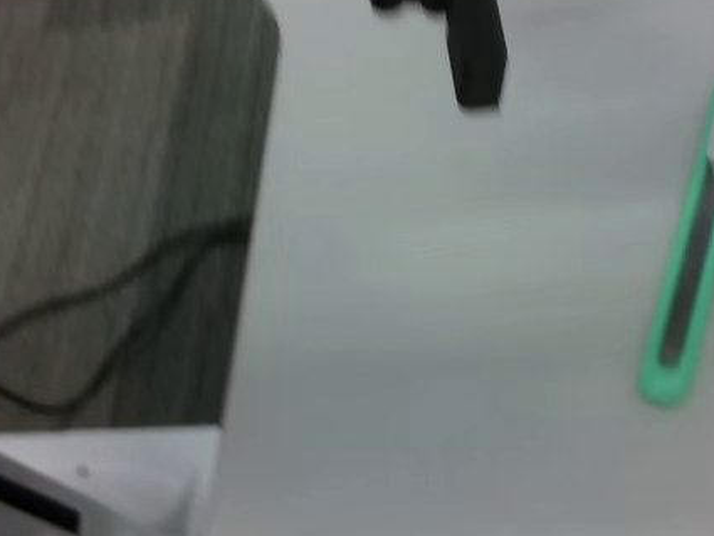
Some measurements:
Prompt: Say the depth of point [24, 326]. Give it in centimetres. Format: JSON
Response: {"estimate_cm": 132.1}

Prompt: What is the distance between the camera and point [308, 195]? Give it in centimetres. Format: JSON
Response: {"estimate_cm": 36.8}

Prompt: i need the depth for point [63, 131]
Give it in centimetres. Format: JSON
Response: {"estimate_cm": 145.0}

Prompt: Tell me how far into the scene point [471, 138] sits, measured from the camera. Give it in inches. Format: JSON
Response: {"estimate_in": 14.2}

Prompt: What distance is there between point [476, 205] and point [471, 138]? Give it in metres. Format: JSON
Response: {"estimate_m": 0.028}

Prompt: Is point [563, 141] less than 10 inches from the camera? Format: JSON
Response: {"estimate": false}

